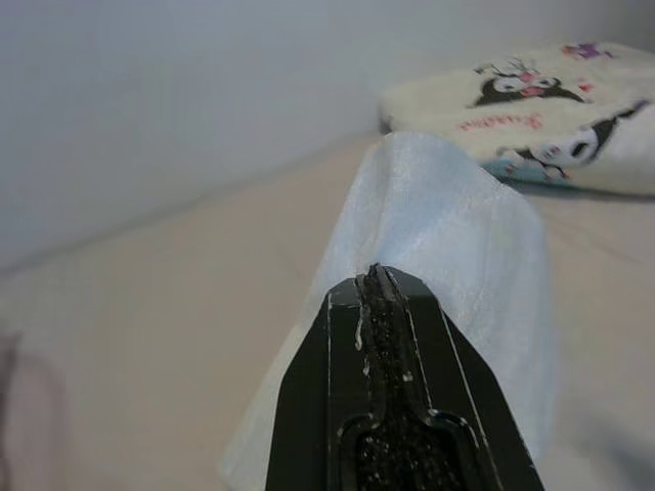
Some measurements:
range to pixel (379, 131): 977 mm
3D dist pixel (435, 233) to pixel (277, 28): 817 mm
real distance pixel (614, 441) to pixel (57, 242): 927 mm
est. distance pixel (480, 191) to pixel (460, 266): 31 mm
